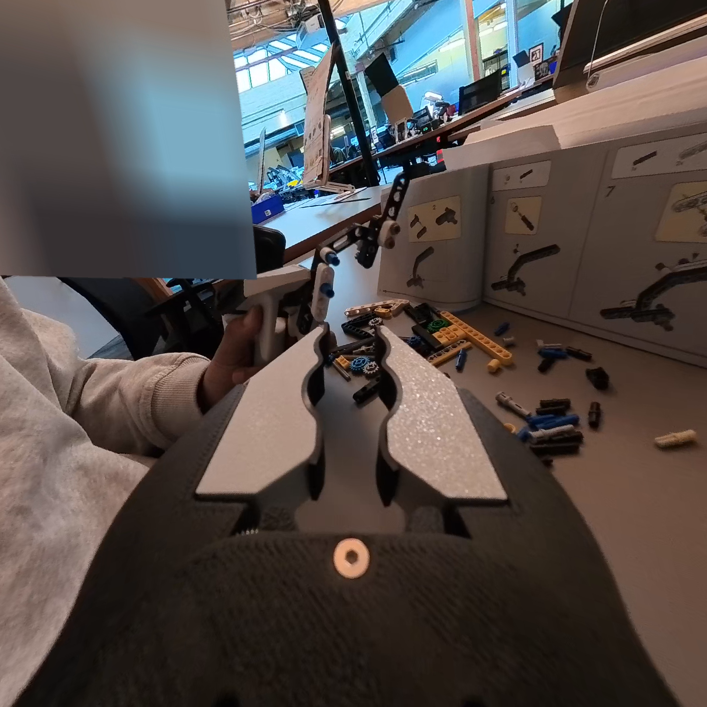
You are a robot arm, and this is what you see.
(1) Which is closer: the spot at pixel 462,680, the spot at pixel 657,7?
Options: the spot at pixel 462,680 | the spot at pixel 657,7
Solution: the spot at pixel 462,680
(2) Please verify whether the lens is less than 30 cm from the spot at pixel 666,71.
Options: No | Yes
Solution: Yes
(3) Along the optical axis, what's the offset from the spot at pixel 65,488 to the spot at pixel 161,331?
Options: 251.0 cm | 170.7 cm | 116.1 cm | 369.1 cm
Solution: 116.1 cm
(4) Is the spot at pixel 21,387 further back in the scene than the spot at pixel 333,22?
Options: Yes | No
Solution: No
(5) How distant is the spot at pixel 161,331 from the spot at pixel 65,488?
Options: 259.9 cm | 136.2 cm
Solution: 136.2 cm
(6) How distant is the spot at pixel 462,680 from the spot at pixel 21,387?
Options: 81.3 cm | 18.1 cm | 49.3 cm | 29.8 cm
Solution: 29.8 cm
